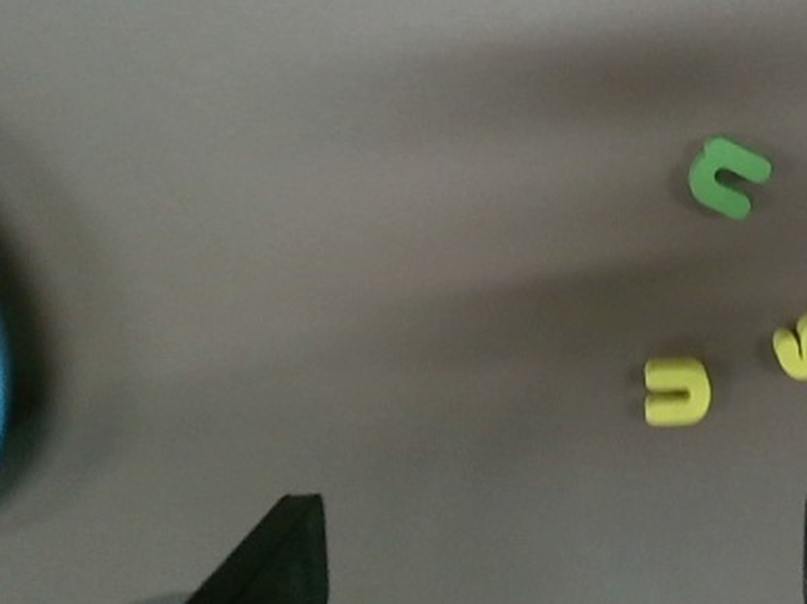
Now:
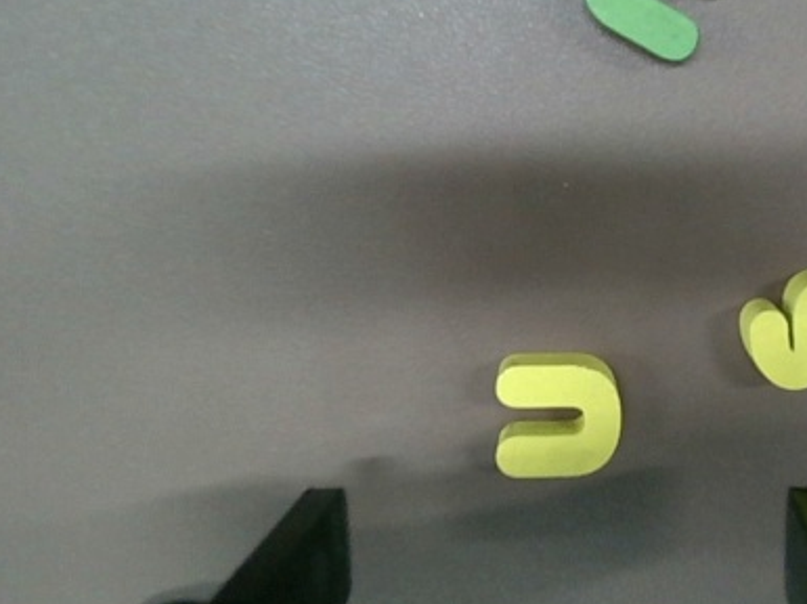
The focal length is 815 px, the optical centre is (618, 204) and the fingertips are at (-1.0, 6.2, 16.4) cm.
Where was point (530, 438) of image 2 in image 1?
[662, 405]
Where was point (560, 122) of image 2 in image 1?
[673, 242]
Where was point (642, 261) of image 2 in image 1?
[720, 310]
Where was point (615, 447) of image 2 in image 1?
[706, 410]
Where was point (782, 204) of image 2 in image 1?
[797, 277]
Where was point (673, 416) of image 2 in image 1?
[737, 391]
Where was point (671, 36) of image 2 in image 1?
[737, 207]
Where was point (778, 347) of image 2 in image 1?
[793, 357]
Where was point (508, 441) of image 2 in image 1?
[650, 407]
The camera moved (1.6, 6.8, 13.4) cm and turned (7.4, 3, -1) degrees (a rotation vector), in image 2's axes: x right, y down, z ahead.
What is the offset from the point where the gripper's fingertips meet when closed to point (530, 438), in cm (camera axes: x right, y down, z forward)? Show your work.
Same point in image 1: (662, 405)
Lens distortion: small
With the camera's turn undone = (662, 405) rotated by (-7.4, -3, 1) degrees = (616, 521)
Disparity in x = 616 − 530 = 86 px
Pixels from centre = 616 − 618 = -2 px
Depth = (focal length × move right − pixels from centre × move ahead) / disparity = (815 × 1.6 − (-2) × 13.4) / 86 = (1304 − (-26.8)) / 86 = 1330.8 / 86 = 15.5 cm
Right of the camera = (x − centre x) × depth / focal length = (530 − 618) × 15.5 / 815 = -1.7 cm
Down from the camera = (y − centre y) × depth / focal length = (438 − 204) × 15.5 / 815 = 4.5 cm
Offset = (right, down, depth) − fingertips = (-1.7, 4.5, 15.5) − (-1.0, 6.2, 16.4) = (-0.7, -1.7, -0.9) cm
Would the fingertips close on that exact spot? no
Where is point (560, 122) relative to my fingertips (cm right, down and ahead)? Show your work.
Same point in image 1: (673, 242)
Lens distortion: small
With the camera's turn undone = (673, 242) rotated by (-7.4, -3, 1) degrees = (629, 349)
Disparity in y = 349 − 122 = 227 px
Pixels from centre = 349 − 204 = 145 px
Depth = (focal length × move down − pixels from centre × move ahead) / disparity = (815 × 6.8 − 145 × 13.4) / 227 = (5542 − 1943) / 227 = 3599 / 227 = 15.9 cm
Right of the camera = (x − centre x) × depth / focal length = (560 − 618) × 15.9 / 815 = -1.1 cm
Down from the camera = (y − centre y) × depth / focal length = (122 − 204) × 15.9 / 815 = -1.6 cm
Offset = (right, down, depth) − fingertips = (-1.1, -1.6, 15.9) − (-1.0, 6.2, 16.4) = (-0.1, -7.8, -0.5) cm
Would the fingertips close on that exact spot? no
